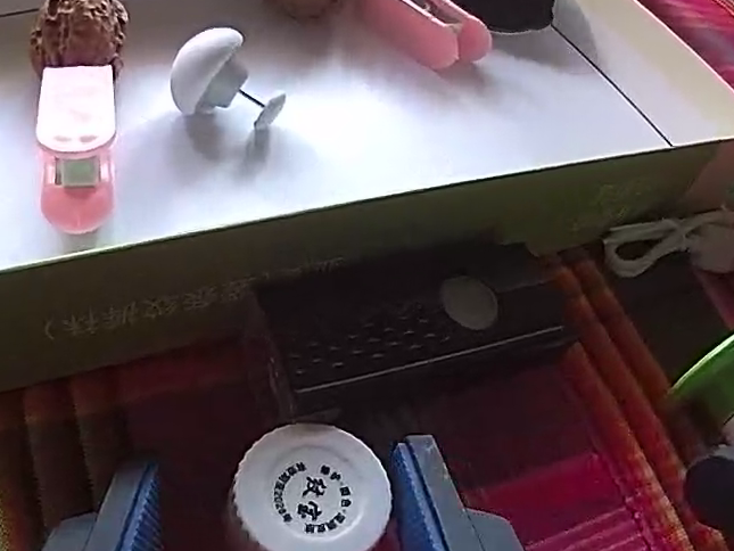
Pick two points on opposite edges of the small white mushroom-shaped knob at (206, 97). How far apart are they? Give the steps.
Physical span ~ 2.0 cm
Edge pixels: (184, 113), (246, 70)
Span in the image = sqrt((246 - 184)**2 + (113 - 70)**2) = 75 px
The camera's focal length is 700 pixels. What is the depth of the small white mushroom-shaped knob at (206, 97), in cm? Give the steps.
Depth = focal length * physical span / span in the image = 700 * 2.0 / 75 = 18.7 cm
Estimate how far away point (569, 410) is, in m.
0.150
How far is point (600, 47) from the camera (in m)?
0.243
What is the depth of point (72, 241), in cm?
15.7
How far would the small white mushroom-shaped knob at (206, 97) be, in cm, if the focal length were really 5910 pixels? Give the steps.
Depth = focal length * physical span / span in the image = 5910 * 2.0 / 75 = 157.6 cm
